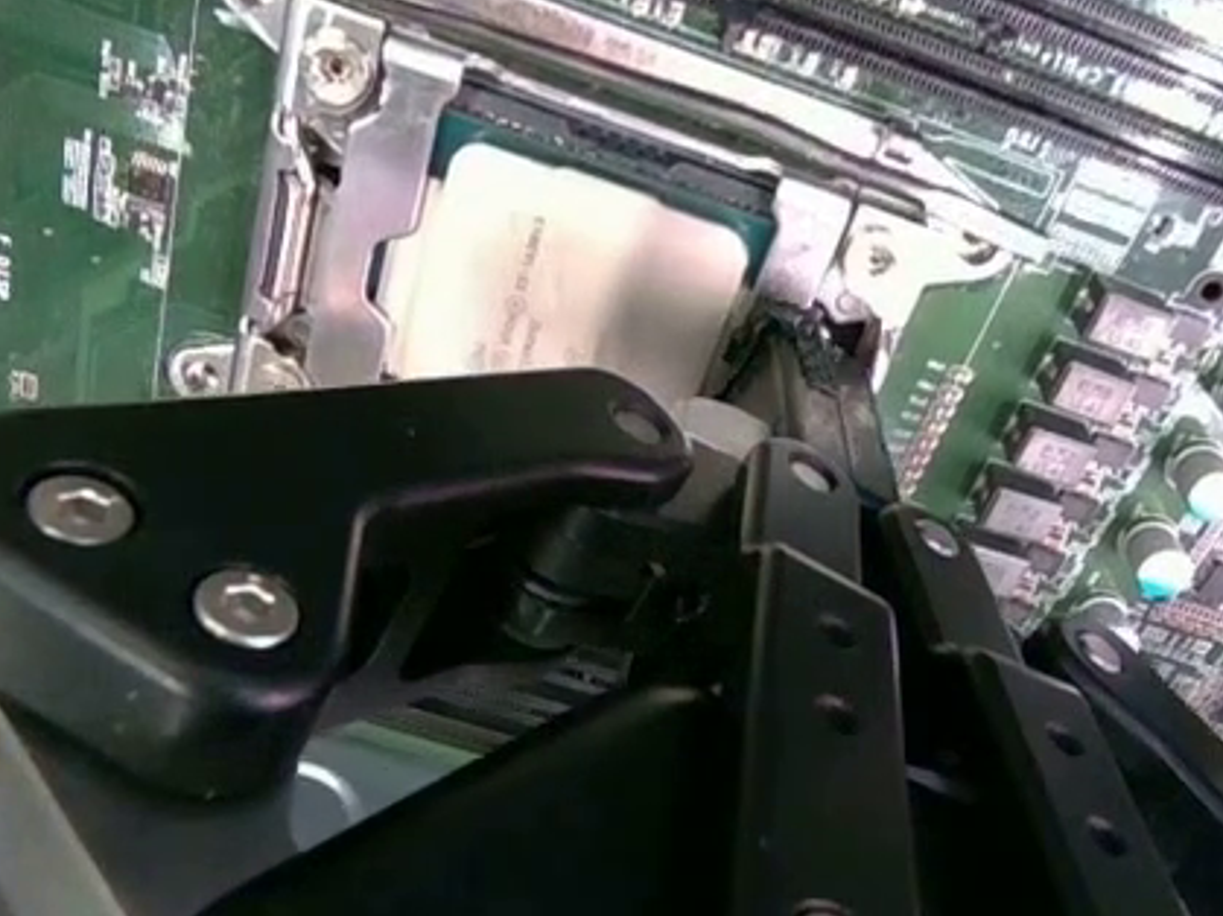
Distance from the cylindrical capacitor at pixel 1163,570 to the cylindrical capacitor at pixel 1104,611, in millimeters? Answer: 13 millimetres
